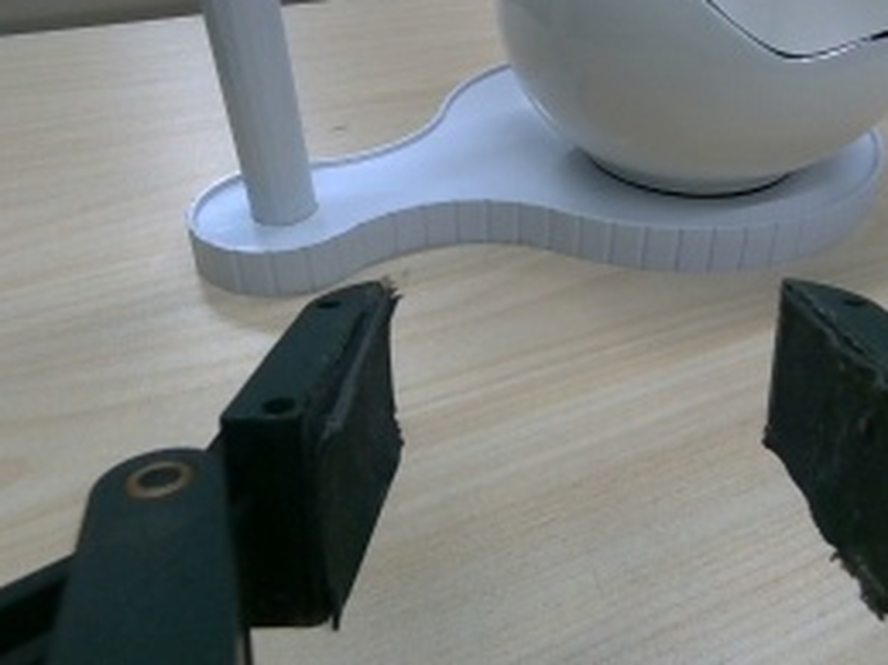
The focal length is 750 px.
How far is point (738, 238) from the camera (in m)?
0.228
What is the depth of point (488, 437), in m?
0.174
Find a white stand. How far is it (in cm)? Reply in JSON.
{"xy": [481, 179], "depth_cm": 24.6}
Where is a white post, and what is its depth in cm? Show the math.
Position in the image: (245, 11)
Edges: (214, 50), (281, 37)
Size in the image = sqrt((281 - 214)**2 + (50 - 37)**2) = 68 px
Real size ~ 1.8 cm
Depth = focal length * real size / size in the image = 750 * 1.8 / 68 = 19.9 cm
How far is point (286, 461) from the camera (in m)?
0.069
